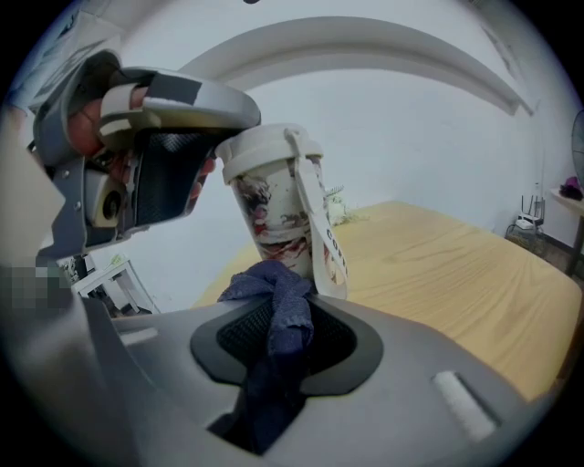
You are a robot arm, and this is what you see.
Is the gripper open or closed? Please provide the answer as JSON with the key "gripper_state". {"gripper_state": "open"}
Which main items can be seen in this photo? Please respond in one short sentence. The photo shows a patterned cup with a white lid and strap, a dark blue cloth, a wooden table and parts of a grey gripper.
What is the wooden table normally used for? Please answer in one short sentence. A table is normally used as a flat surface on which to place objects or to work.
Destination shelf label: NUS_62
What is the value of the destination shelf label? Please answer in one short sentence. The destination shelf label is NUS_62.
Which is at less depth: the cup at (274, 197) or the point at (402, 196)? cup at (274, 197)
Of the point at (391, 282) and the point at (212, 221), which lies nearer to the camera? point at (391, 282)
